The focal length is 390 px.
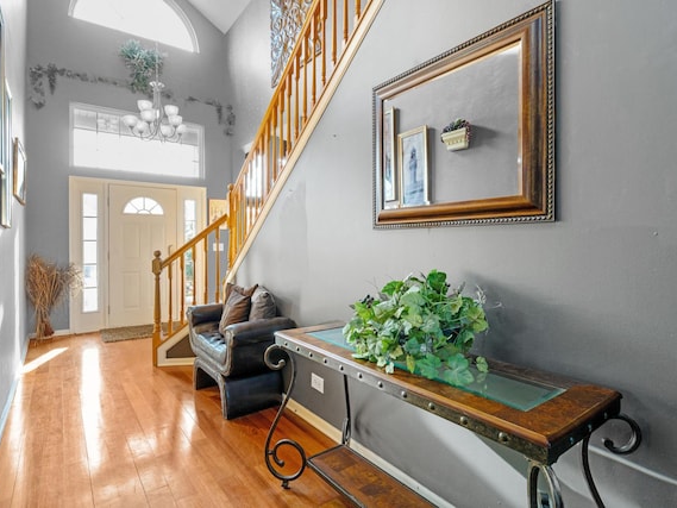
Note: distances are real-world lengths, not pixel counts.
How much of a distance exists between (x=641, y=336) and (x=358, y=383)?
140cm

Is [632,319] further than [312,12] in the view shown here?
No

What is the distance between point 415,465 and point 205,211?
5194 millimetres

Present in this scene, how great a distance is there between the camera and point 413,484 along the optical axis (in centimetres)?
192

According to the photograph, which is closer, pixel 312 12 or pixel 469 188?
pixel 469 188

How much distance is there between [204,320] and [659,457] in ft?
10.2

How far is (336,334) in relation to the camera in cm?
196

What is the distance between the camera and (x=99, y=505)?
1.79m

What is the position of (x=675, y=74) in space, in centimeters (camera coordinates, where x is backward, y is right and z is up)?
(-113, 93, 50)

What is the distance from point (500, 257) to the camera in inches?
61.7

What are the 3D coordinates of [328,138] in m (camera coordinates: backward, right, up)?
(-2.53, -0.06, 0.74)

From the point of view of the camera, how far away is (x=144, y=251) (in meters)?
5.65

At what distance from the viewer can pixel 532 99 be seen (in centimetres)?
143

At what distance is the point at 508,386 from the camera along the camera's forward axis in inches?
50.2

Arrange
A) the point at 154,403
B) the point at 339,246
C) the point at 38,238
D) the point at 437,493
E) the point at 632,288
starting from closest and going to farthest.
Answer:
the point at 632,288
the point at 437,493
the point at 339,246
the point at 154,403
the point at 38,238

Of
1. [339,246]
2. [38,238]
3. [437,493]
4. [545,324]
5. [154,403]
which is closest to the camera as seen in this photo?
[545,324]

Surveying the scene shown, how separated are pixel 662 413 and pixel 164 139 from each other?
214 inches

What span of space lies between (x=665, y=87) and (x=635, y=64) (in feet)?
0.39

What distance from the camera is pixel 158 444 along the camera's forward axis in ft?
7.69

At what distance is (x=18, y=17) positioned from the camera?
3.70 m

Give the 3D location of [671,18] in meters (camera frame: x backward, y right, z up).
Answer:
(-1.14, 0.93, 0.66)

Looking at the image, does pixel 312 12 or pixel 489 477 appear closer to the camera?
pixel 489 477

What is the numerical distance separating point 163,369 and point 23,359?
5.05 feet
